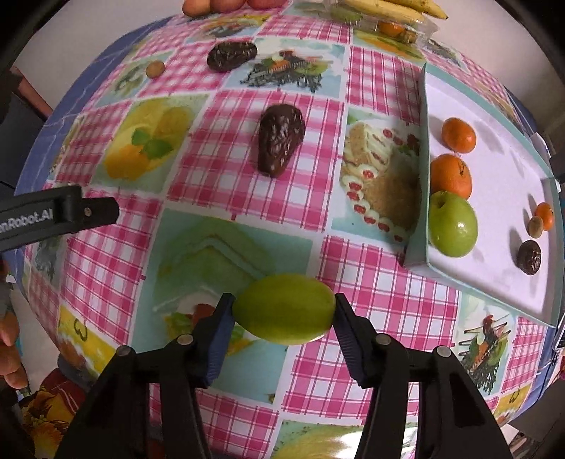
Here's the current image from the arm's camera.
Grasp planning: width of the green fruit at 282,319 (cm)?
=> About 4.9 cm
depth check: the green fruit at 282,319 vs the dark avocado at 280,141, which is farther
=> The dark avocado
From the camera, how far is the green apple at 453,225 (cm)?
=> About 9.8 cm
